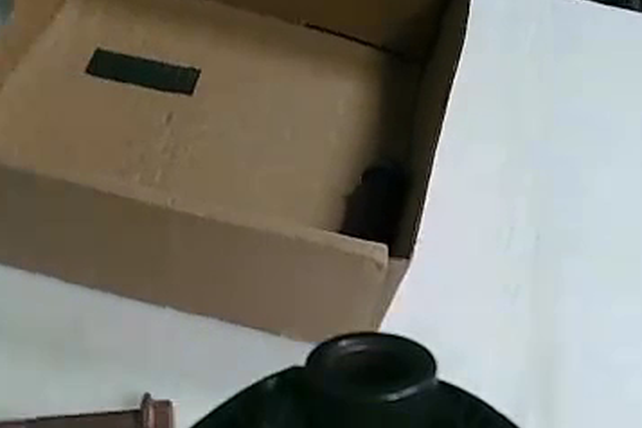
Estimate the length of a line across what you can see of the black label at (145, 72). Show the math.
Actual size ≈ 5.0 cm
Endpoints: (89, 62), (197, 83)
Apparent size = √((197 - 89)² + (83 - 62)²) = 110 px
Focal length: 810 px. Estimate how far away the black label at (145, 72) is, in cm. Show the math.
Distance = focal length · actual size / apparent size = 810 · 5.0 / 110 = 36.8 cm
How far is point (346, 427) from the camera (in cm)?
12.2
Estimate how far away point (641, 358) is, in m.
0.34
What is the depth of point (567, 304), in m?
0.35
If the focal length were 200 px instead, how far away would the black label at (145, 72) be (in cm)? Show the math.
Distance = focal length · actual size / apparent size = 200 · 5.0 / 110 = 9.1 cm
